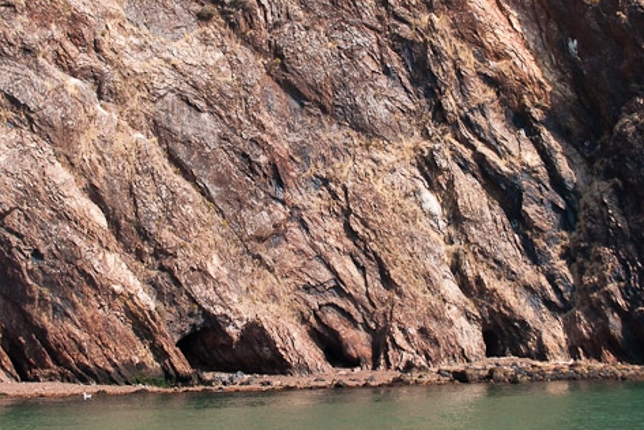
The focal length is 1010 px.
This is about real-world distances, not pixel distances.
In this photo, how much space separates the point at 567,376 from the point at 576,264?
5324 mm

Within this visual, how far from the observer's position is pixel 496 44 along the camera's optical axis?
141 feet

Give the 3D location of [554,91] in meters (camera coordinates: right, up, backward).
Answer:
(9.91, 5.24, -42.71)

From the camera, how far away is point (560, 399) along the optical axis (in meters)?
29.6

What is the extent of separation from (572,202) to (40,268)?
820 inches

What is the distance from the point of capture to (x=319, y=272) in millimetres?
37425

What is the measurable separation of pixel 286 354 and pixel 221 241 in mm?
4721

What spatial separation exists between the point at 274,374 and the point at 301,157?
8.81m

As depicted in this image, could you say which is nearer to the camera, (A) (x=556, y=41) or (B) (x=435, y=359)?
(B) (x=435, y=359)

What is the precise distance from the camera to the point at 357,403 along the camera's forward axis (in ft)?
96.2

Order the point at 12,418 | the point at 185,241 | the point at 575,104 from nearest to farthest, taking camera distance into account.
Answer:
1. the point at 12,418
2. the point at 185,241
3. the point at 575,104

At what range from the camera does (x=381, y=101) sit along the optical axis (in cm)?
4178

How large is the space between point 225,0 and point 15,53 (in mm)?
9219

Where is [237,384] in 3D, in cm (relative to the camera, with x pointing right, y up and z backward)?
(-278, -556, -3417)

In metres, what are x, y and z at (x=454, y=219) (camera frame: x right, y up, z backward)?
(5.18, -0.17, -39.85)

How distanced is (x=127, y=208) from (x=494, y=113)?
1580 cm

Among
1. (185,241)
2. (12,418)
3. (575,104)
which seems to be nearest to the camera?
(12,418)

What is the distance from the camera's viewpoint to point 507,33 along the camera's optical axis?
43549 mm

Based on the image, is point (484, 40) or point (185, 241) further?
point (484, 40)

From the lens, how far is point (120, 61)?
38.9 metres

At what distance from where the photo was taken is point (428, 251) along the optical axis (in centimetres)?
3856

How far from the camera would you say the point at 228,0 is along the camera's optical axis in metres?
42.0

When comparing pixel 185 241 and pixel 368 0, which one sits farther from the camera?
pixel 368 0
